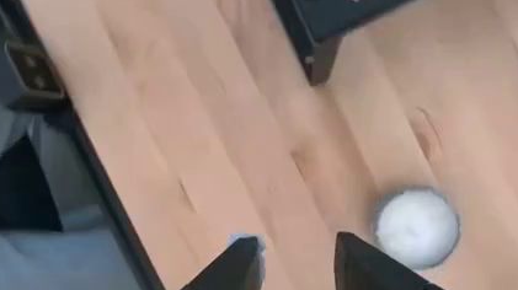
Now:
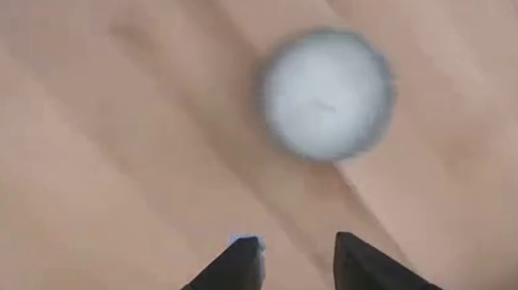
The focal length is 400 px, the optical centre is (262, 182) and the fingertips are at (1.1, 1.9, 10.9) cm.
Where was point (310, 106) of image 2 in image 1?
[403, 230]
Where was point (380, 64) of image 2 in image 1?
[456, 217]
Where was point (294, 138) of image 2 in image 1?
[389, 248]
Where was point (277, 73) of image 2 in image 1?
[388, 208]
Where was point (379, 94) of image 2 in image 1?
[451, 235]
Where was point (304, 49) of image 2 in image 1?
[408, 196]
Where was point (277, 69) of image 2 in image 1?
[389, 206]
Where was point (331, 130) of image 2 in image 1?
[413, 249]
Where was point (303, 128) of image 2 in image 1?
[395, 243]
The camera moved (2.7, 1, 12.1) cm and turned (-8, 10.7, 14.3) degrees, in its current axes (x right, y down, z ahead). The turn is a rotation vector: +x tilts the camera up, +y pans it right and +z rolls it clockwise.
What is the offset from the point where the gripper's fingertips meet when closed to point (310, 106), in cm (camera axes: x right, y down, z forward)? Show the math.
Match in image 1: (403, 230)
Lens distortion: small
With the camera's turn undone = (403, 230) rotated by (8, -10.7, -14.3) degrees = (324, 148)
Disparity in y = 148 - 106 = 42 px
Pixels from centre = 148 - 182 = -34 px
Depth = (focal length * move down - pixels from centre * move ahead) / disparity = (400 * 1 - (-34) * 12.1) / 42 = (400 - (-411.4)) / 42 = 811.4 / 42 = 19.3 cm
Right of the camera = (x - centre x) * depth / focal length = (310 - 262) * 19.3 / 400 = 2.3 cm
Down from the camera = (y - centre y) * depth / focal length = (106 - 182) * 19.3 / 400 = -3.7 cm
Offset = (right, down, depth) - fingertips = (2.3, -3.7, 19.3) - (1.1, 1.9, 10.9) = (1.2, -5.6, 8.4) cm
Between the fingers? no
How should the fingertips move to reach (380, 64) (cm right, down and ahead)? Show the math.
Match in image 1: (456, 217)
Lens distortion: small
With the camera's turn undone = (456, 217) rotated by (8, -10.7, -14.3) degrees = (367, 124)
Disparity in y = 124 - 64 = 60 px
Pixels from centre = 124 - 182 = -58 px
Depth = (focal length * move down - pixels from centre * move ahead) / disparity = (400 * 1 - (-58) * 12.1) / 60 = (400 - (-701.8)) / 60 = 1101.8 / 60 = 18.4 cm
Right of the camera = (x - centre x) * depth / focal length = (380 - 262) * 18.4 / 400 = 5.4 cm
Down from the camera = (y - centre y) * depth / focal length = (64 - 182) * 18.4 / 400 = -5.4 cm
Offset = (right, down, depth) - fingertips = (5.4, -5.4, 18.4) - (1.1, 1.9, 10.9) = (4.3, -7.3, 7.5) cm
Between the fingers? no
